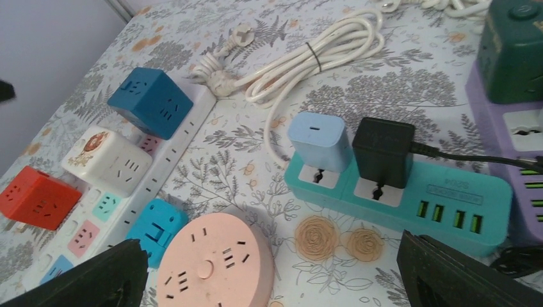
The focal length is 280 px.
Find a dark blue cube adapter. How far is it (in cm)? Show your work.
Position in the image: (150, 101)
Edge pixels: (126, 78), (183, 119)
Size in pixels = √((183 - 126)² + (119 - 78)²) = 70 px
True size ≈ 7.9 cm
Distance = focal length · true size / size in pixels = 280 · 7.9 / 70 = 31.6 cm
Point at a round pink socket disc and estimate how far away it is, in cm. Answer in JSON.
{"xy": [214, 262], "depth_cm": 22.9}
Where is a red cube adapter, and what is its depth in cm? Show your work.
Position in the image: (34, 197)
Edge pixels: (26, 223), (50, 176)
Size in pixels = √((50 - 26)² + (223 - 176)²) = 53 px
True size ≈ 6.3 cm
Distance = focal length · true size / size in pixels = 280 · 6.3 / 53 = 33.3 cm
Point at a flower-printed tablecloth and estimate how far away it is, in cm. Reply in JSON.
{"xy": [358, 96], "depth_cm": 29.9}
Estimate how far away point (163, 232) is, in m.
0.283
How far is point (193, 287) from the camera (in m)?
0.225
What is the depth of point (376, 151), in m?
0.173
